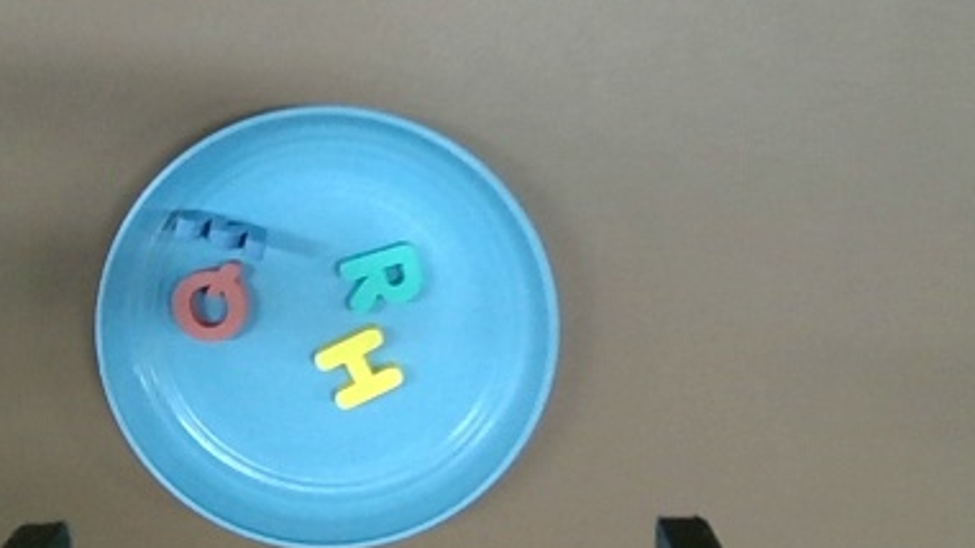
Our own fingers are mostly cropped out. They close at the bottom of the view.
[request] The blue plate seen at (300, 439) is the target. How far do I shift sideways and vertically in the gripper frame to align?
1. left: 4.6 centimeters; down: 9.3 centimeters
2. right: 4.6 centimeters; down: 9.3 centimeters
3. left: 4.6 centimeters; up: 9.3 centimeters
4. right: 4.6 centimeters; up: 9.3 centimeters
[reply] 1
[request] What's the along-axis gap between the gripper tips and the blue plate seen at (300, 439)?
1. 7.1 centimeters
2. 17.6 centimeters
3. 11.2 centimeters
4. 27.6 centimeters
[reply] 4
